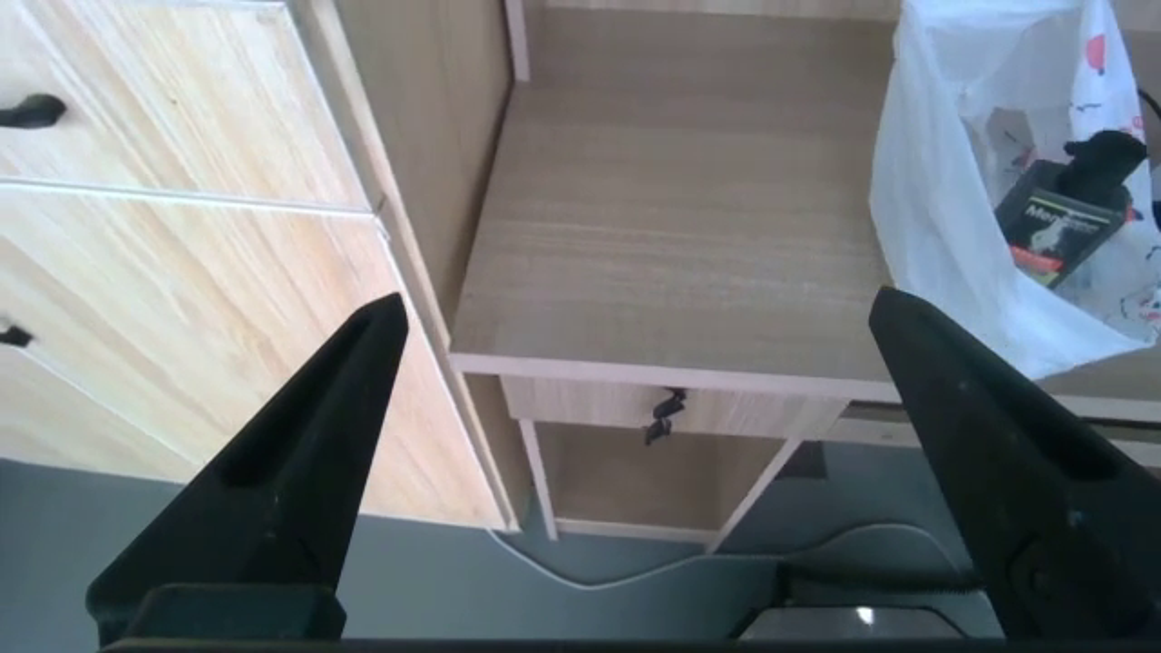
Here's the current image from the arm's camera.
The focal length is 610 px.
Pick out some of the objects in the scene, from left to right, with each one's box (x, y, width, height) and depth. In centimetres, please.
1. wooden drawer cabinet: [0, 0, 377, 209], 30.9 cm
2. wooden drawer cabinet: [0, 187, 504, 341], 51.1 cm
3. wooden desk: [452, 9, 709, 539], 48.2 cm
4. white plastic bag: [871, 0, 290, 379], 55.4 cm

